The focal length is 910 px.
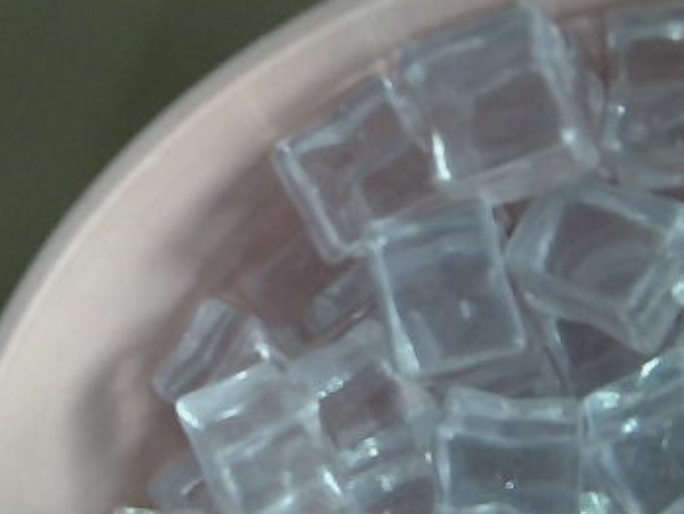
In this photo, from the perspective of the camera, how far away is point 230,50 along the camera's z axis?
0.209 meters

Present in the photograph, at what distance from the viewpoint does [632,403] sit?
0.154 m

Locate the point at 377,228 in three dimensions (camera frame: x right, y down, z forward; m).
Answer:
(0.005, -0.004, 0.142)

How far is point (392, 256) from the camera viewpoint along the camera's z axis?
14.2 centimetres

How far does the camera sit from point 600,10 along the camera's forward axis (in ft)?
0.440

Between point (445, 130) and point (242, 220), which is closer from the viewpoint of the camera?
point (445, 130)

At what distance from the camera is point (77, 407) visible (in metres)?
0.150

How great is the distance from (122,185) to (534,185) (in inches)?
2.51

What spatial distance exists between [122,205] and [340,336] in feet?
0.178

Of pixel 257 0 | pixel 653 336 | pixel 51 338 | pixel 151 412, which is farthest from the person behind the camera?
pixel 257 0

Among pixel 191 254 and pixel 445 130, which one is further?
pixel 191 254

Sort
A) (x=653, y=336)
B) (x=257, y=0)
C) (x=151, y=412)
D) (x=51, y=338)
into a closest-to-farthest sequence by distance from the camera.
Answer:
(x=51, y=338) < (x=653, y=336) < (x=151, y=412) < (x=257, y=0)

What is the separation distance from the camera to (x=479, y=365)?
15.0 centimetres

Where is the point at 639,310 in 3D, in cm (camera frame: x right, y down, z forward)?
(4.7, 0.9, 14.8)

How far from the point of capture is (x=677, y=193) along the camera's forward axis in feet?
0.464

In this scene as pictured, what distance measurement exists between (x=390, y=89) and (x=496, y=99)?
16 mm

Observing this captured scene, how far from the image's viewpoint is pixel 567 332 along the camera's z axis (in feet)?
0.507

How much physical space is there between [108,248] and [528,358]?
72 mm

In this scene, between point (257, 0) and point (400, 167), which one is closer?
point (400, 167)

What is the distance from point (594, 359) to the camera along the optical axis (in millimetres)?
154

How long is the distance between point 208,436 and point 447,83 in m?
0.071

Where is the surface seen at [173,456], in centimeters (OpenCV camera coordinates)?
(-3.2, 3.8, 17.2)
